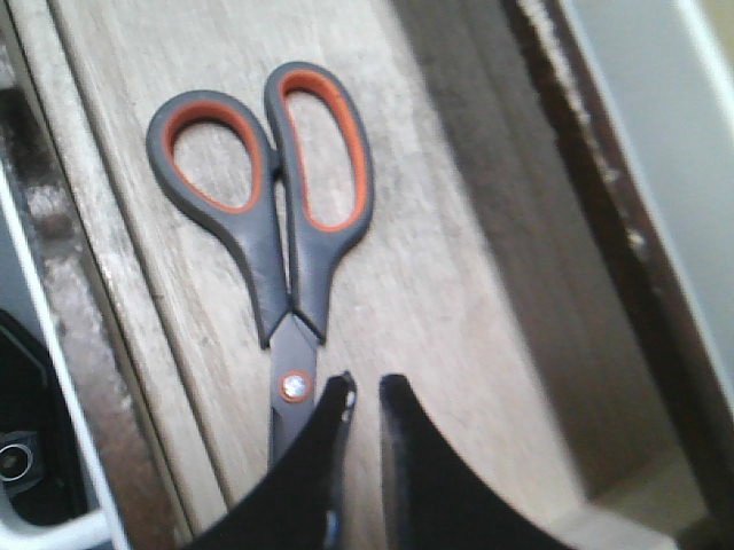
**Question:** What's the depth of pixel <686, 147> in this frame (inches)? Just the number.
**Answer:** 5.3

**Question:** What's the camera's distance to pixel <473, 496> (inches)? Just the number.
**Answer:** 2.9

**Question:** What's the camera depth reading for pixel <546, 355> (inches)? Just the number.
**Answer:** 8.8

**Question:** What's the z-distance of pixel <398, 504> from the camera (inches)? Just the number.
**Answer:** 3.4

**Question:** Find the depth of pixel <610, 205>. Measure in inches. Just the number.
**Answer:** 5.9

